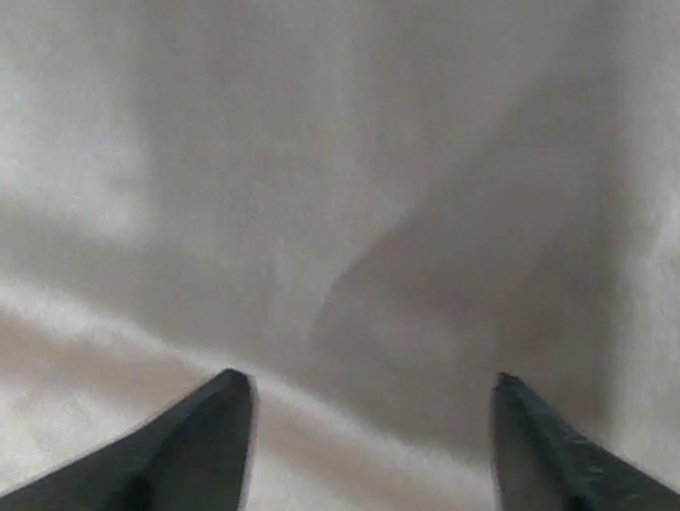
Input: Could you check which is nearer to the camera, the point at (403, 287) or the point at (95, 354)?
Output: The point at (403, 287)
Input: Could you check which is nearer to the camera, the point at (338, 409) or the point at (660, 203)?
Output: The point at (660, 203)
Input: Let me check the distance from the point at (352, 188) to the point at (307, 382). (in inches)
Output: 1.8 inches
